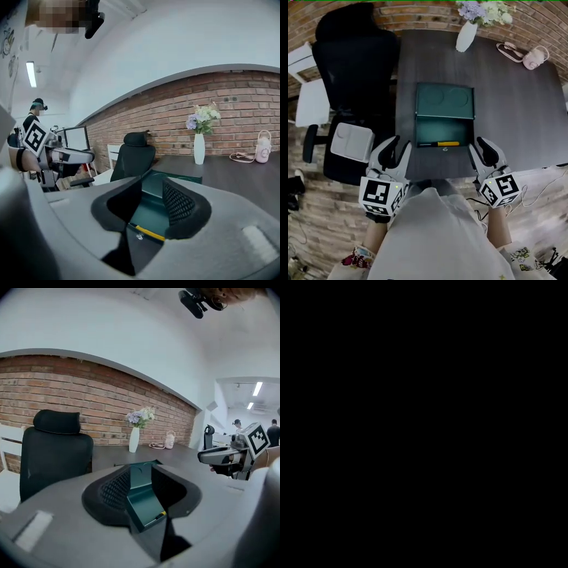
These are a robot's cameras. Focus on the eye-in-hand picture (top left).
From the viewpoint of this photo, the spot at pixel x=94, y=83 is 113.6 centimeters away.
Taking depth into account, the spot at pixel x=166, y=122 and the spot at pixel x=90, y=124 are 169.4 centimeters apart.
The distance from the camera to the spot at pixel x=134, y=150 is 79.0 centimeters.
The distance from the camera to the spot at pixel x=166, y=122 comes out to 70.9 centimeters.
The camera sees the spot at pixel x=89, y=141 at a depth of 192.7 centimeters.
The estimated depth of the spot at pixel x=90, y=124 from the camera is 172.3 centimeters.
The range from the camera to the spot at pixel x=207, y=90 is 44.6 centimeters.
